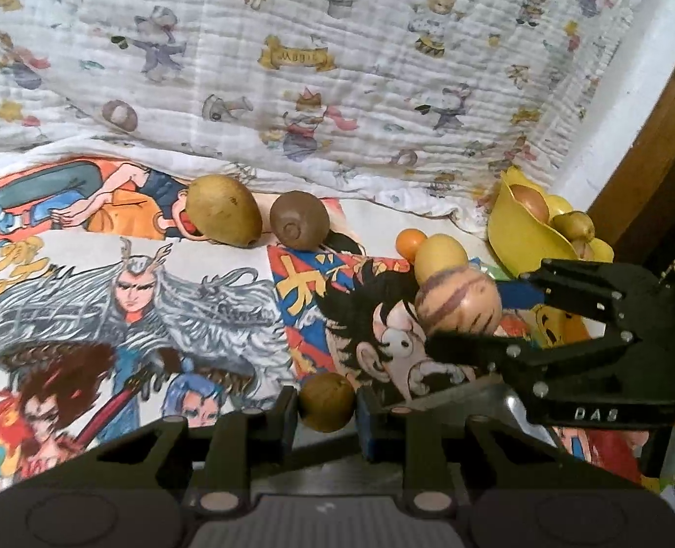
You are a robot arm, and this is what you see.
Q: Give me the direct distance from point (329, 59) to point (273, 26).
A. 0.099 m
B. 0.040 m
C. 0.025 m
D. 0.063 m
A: D. 0.063 m
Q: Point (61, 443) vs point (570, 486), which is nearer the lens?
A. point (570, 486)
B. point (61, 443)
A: A. point (570, 486)
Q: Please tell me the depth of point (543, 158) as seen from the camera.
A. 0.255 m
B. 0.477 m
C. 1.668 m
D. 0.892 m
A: B. 0.477 m
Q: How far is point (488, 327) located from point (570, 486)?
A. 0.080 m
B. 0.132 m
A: B. 0.132 m
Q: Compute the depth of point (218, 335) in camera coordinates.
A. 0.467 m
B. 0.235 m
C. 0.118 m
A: B. 0.235 m
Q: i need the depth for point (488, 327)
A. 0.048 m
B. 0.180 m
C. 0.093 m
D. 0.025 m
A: B. 0.180 m
